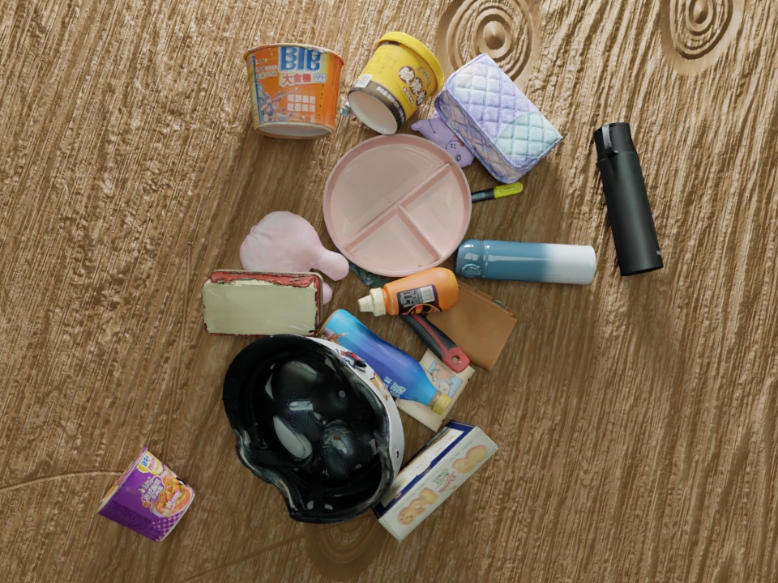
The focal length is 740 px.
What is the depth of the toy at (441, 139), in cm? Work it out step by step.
Edge pixels: (418, 120), (472, 162)
True size across the line of sight ≈ 11.0 cm
Size in pixels = √((472 - 418)² + (162 - 120)²) = 68 px
Distance from the camera = focal length · true size / size in pixels = 740 · 11.0 / 68 = 119.7 cm
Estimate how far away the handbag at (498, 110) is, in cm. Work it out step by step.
Edge pixels: (453, 72), (536, 164)
True size across the line of sight ≈ 19.7 cm
Size in pixels = √((536 - 453)² + (164 - 72)²) = 124 px
Distance from the camera = focal length · true size / size in pixels = 740 · 19.7 / 124 = 117.6 cm
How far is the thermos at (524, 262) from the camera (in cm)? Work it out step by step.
Edge pixels: (455, 257), (596, 265)
True size across the line of sight ≈ 22.2 cm
Size in pixels = √((596 - 455)² + (265 - 257)²) = 141 px
Distance from the camera = focal length · true size / size in pixels = 740 · 22.2 / 141 = 116.5 cm
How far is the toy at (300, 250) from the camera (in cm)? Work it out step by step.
Edge pixels: (239, 250), (348, 262)
True size across the line of sight ≈ 16.6 cm
Size in pixels = √((348 - 239)² + (262 - 250)²) = 110 px
Distance from the camera = focal length · true size / size in pixels = 740 · 16.6 / 110 = 111.7 cm
